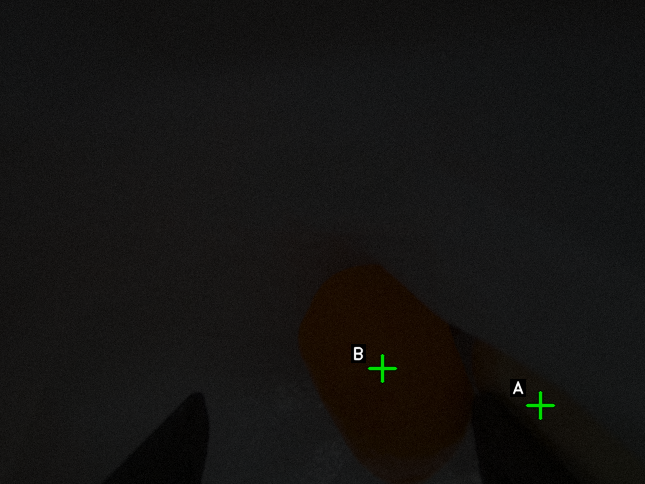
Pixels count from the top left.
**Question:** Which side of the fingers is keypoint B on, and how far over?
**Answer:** 1.1 cm right

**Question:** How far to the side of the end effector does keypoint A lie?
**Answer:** 4.5 cm right

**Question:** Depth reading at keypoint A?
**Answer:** roughly 7.7 cm

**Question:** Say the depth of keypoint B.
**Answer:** roughly 9.2 cm

